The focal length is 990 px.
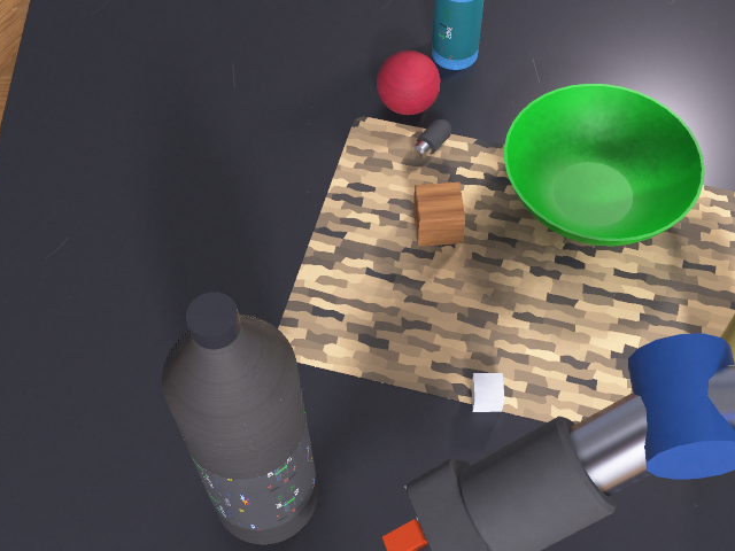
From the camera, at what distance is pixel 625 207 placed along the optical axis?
3.244ft

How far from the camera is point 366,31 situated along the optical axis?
1127 millimetres

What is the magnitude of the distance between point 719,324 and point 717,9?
1.370 ft

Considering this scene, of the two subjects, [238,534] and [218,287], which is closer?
[238,534]

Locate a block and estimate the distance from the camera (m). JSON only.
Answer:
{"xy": [487, 392], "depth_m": 0.862}

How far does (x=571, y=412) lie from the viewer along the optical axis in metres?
0.879

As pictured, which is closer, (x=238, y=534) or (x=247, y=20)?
(x=238, y=534)

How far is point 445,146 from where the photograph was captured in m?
1.038

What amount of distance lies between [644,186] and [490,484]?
19.04 inches

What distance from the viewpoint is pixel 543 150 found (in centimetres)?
101.1

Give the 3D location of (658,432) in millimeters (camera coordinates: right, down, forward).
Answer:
(170, 91, 578)

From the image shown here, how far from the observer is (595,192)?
0.999 m

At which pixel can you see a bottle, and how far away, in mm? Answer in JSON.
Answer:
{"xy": [242, 419], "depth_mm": 619}

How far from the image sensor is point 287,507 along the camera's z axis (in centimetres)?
76.7

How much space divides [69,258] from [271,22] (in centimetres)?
36.6

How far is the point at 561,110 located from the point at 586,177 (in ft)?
0.238

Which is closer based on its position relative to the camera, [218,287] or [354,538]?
[354,538]

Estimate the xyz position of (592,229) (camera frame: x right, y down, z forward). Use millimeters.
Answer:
(221, -46, 974)

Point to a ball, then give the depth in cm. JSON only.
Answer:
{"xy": [408, 83], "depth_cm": 100.8}

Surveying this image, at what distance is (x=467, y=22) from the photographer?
1.036m

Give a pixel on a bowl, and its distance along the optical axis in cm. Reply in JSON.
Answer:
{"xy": [603, 164], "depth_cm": 101.7}
